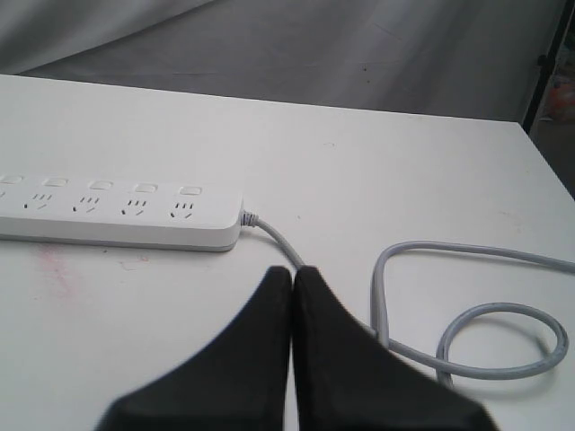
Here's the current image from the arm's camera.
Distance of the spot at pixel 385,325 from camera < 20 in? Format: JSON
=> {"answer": true}
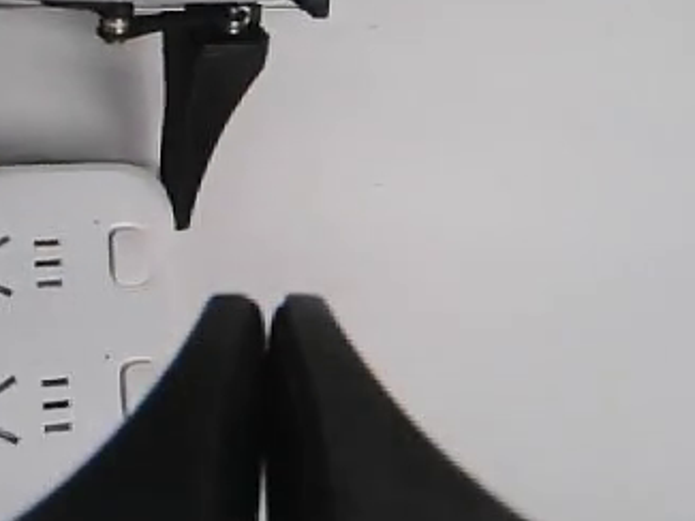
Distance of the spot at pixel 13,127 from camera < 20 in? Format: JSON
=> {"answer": true}
